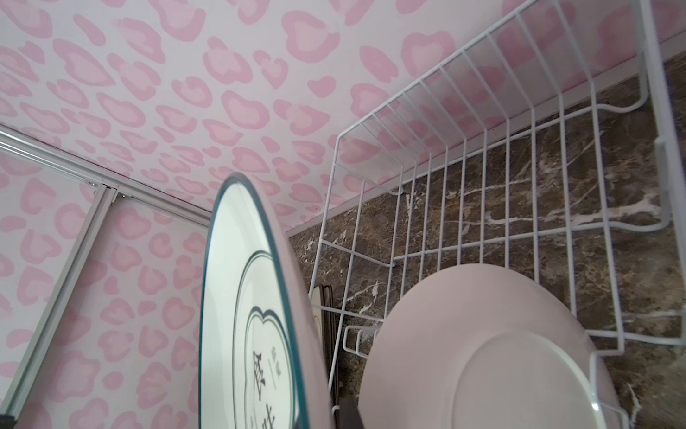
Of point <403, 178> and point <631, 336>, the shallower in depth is point <631, 336>.
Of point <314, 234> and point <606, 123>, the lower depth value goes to point <606, 123>.
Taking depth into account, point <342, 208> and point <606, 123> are 40.1 cm apart.
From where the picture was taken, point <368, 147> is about 50.3 cm away.
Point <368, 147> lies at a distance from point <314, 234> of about 24.1 cm.
